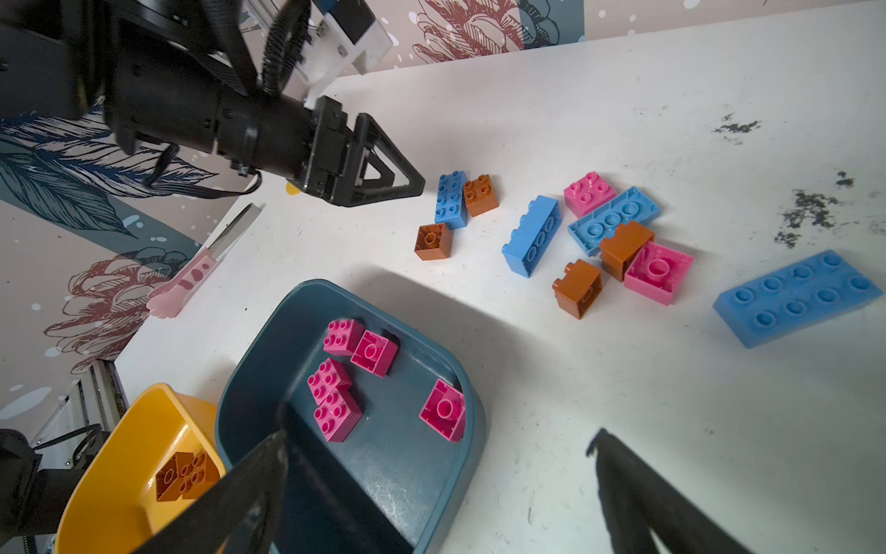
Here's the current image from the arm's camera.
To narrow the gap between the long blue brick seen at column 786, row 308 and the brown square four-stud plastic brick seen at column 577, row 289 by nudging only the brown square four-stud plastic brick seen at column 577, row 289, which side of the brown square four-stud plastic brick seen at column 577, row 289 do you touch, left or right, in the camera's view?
left
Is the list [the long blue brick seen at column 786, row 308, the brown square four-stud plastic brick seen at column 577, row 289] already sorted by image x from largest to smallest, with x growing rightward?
yes
